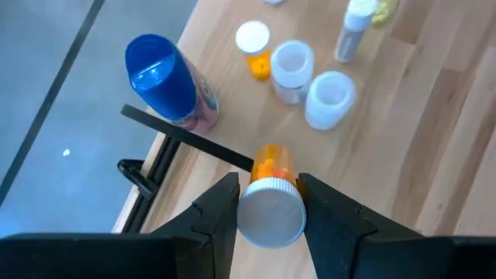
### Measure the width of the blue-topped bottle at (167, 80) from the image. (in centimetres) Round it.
The real-world width of the blue-topped bottle at (167, 80) is close to 4 cm.

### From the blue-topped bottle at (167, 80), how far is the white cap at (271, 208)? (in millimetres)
From the blue-topped bottle at (167, 80) to the white cap at (271, 208) it is 120 mm.

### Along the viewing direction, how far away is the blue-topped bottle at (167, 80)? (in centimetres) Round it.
The range from the camera to the blue-topped bottle at (167, 80) is 17 cm.

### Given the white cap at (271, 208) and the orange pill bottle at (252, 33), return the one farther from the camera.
For the white cap at (271, 208) versus the orange pill bottle at (252, 33), the deeper object is the orange pill bottle.

